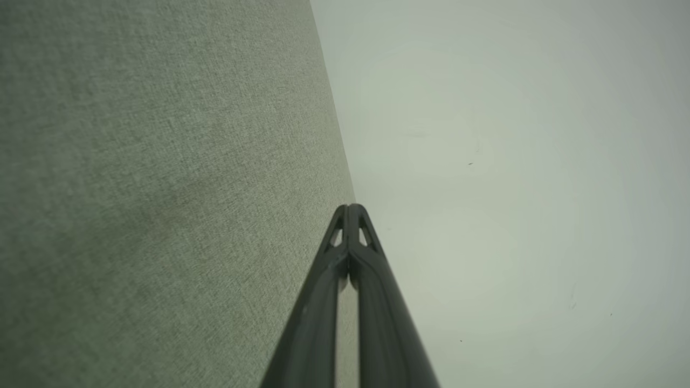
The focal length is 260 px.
(1) Which is the far one, the point at [594, 221] or the point at [538, 22]?
Solution: I'd go with the point at [594, 221].
(2) Less than 7 inches from the camera: is that where the point at [496, 159] is? (Y/N)
Solution: N.
(3) What's the depth to the point at [410, 52]? (Unit: inches)
Solution: Estimated at 13.9 inches.
(4) Looking at this photo, what's the depth of the point at [560, 115]? (Unit: inches)
Solution: Depth: 13.1 inches.
(5) Need depth of the point at [499, 78] from the camera. (Unit: inches)
Solution: Estimated at 13.1 inches.
(6) What's the z-distance of the point at [464, 14] from the camera? (Unit: inches)
Solution: It's about 12.4 inches away.
(7) How much distance lies between the point at [594, 221] and the point at [538, 22], point to point? (Unit: inches)
Solution: roughly 11.1 inches
